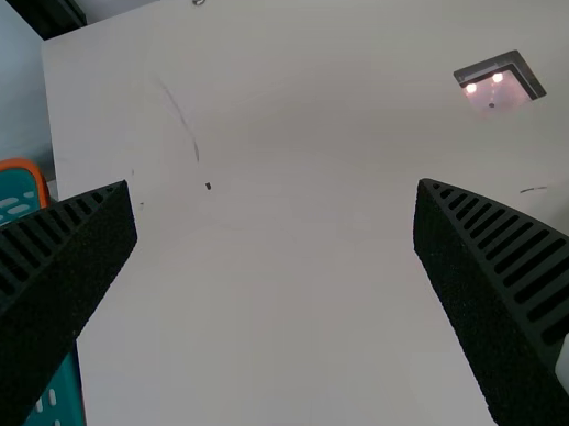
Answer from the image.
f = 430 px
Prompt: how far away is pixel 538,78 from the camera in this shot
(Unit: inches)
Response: 13.5 in

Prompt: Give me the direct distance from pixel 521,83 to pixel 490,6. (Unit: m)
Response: 0.086 m

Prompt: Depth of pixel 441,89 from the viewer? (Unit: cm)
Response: 35.3 cm

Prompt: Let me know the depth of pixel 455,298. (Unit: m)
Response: 0.098 m

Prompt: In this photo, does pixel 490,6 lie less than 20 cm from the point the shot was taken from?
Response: no

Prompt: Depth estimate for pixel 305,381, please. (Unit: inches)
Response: 11.8 in

